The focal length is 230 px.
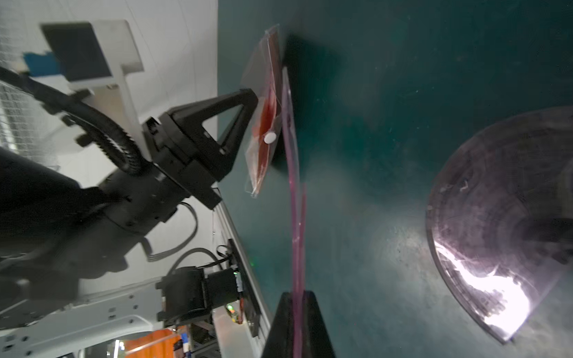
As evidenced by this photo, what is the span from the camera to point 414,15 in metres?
0.131

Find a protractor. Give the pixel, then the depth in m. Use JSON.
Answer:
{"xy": [514, 223], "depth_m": 0.099}

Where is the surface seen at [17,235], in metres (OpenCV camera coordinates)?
(-0.168, 0.033, 0.145)

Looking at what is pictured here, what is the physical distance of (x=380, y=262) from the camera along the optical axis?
0.165 meters

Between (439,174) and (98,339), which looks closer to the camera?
(439,174)

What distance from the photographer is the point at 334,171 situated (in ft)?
0.658

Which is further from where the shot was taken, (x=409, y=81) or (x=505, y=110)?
(x=409, y=81)

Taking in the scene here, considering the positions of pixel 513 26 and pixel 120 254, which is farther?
pixel 120 254

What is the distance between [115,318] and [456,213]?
456mm

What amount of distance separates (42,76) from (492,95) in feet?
0.796

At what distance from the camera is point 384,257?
0.526ft

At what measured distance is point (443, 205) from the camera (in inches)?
4.88

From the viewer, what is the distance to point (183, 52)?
20.47 inches

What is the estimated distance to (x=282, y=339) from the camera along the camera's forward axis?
0.069 m

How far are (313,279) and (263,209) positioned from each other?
0.461 feet

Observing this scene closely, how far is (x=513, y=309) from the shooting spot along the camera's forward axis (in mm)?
101

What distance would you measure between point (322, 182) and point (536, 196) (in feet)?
0.463

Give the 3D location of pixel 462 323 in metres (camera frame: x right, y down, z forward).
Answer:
(0.092, 0.070, 0.119)
